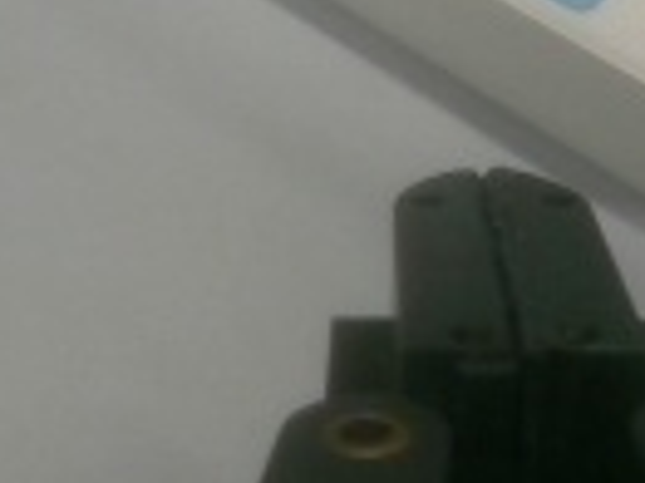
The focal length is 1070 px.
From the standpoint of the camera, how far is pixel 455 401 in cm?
8.1

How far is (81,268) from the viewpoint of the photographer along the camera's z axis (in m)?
0.188

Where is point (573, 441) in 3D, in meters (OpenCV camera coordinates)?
(0.019, 0.015, 0.080)

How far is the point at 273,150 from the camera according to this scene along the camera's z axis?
20.1 cm

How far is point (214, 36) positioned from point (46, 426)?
84 mm

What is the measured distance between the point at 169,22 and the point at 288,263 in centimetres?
6.1

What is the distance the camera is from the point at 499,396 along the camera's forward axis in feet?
0.265

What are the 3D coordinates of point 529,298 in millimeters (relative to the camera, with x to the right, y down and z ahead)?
(17, 5, 88)

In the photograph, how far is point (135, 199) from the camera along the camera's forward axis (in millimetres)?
195

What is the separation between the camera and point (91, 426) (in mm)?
174

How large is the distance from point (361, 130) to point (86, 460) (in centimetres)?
7.8

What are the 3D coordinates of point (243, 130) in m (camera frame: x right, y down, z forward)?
(-0.015, -0.021, 0.203)

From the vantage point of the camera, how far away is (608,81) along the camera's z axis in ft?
0.588

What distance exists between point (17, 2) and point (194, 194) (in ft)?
0.198

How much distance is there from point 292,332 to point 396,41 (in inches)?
2.63

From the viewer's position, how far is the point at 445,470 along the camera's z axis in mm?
68

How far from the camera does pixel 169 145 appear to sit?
0.201 metres
